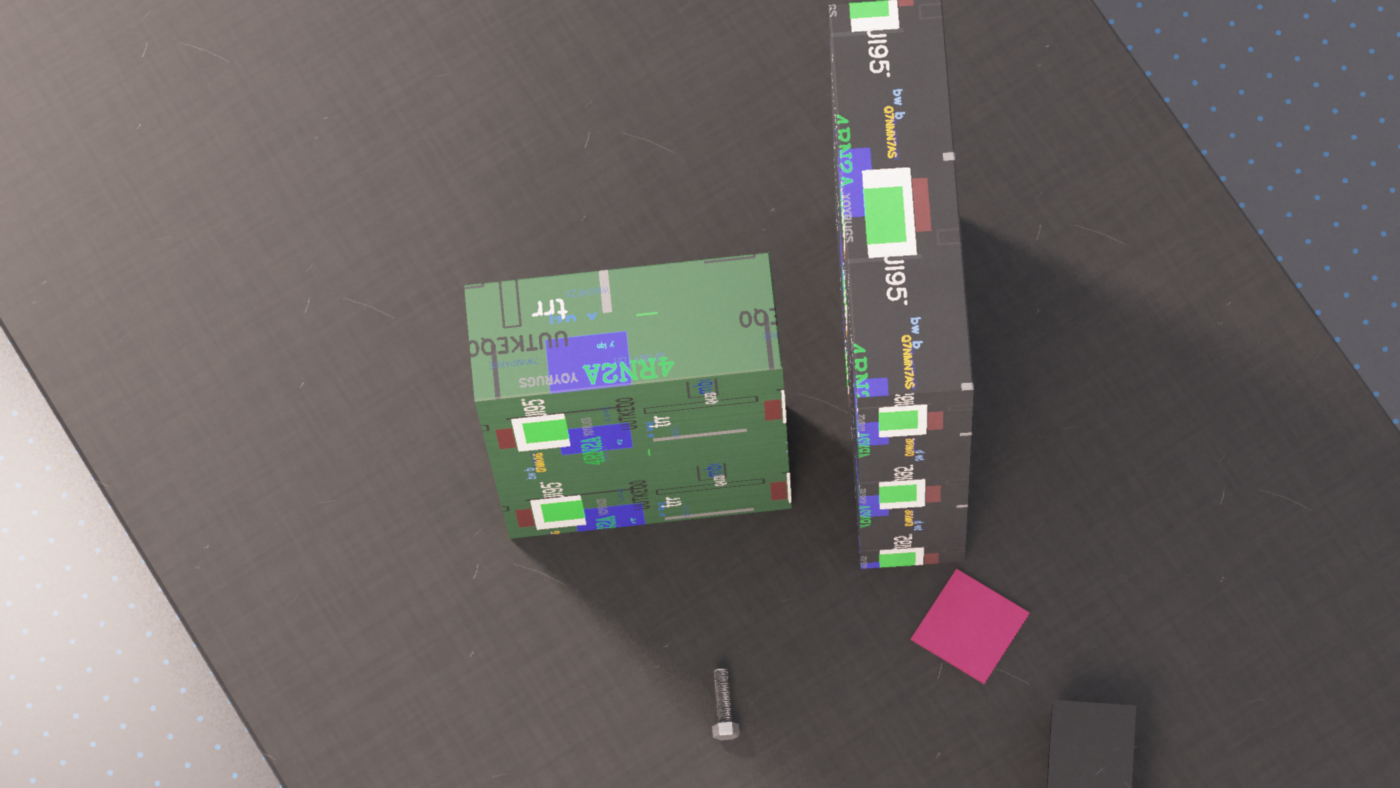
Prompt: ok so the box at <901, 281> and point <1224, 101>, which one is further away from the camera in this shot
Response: The farther one is point <1224, 101>.

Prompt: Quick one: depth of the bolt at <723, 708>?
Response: 2.61 m.

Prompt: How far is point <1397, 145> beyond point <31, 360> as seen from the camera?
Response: Point <1397, 145> is farther by 0.72 m.

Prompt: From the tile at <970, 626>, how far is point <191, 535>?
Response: Best guess: 0.43 m.

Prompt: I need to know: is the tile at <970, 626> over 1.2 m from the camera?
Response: Yes.

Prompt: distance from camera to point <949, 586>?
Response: Somewhere near 2.64 m.

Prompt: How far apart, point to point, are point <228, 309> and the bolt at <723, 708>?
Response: Approximately 0.36 m.

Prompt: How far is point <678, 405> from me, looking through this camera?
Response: It's about 2.47 m away.

